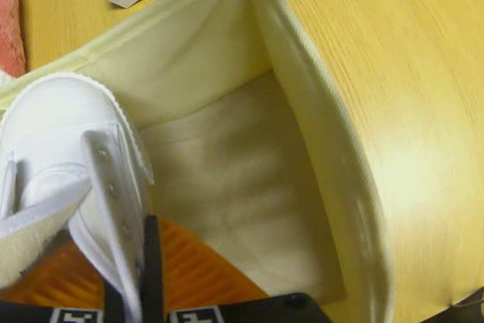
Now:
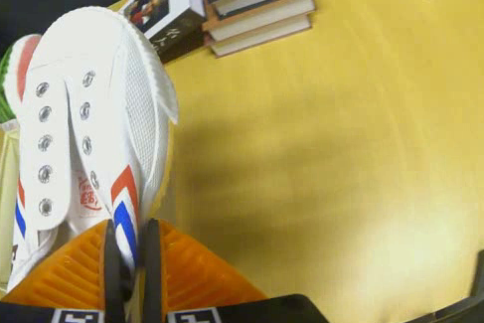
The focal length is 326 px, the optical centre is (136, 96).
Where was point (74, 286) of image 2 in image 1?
on the gripper
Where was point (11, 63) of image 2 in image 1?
out of view
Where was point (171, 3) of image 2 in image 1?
out of view
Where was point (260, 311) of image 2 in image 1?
on the gripper
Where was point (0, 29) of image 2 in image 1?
out of view
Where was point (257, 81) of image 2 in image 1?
out of view
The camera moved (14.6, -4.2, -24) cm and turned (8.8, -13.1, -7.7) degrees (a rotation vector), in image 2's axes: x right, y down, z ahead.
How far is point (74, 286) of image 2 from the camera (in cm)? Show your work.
Same point in image 1: it moves with the camera, so can't triangulate
Depth: about 8.5 cm
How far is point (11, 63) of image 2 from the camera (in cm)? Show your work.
Same point in image 1: out of view, so can't triangulate
Depth: about 69.4 cm
